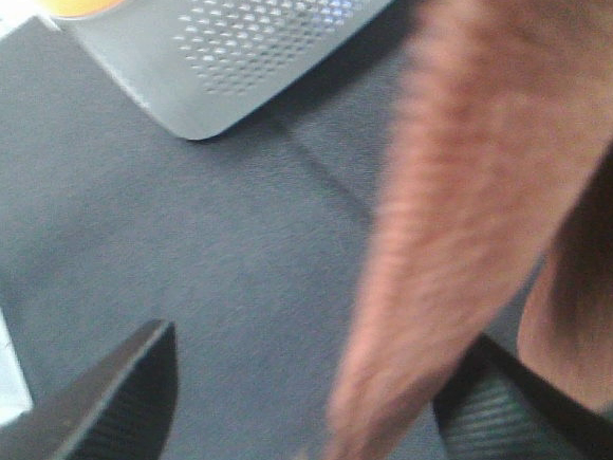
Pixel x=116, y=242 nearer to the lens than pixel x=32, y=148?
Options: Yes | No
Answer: Yes
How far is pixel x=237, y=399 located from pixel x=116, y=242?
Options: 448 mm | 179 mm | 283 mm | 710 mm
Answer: 179 mm
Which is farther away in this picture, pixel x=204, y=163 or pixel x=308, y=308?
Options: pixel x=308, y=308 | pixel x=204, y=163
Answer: pixel x=204, y=163
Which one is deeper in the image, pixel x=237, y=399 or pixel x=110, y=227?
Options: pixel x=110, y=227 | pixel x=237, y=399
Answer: pixel x=110, y=227
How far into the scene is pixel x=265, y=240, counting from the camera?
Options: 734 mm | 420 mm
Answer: 420 mm
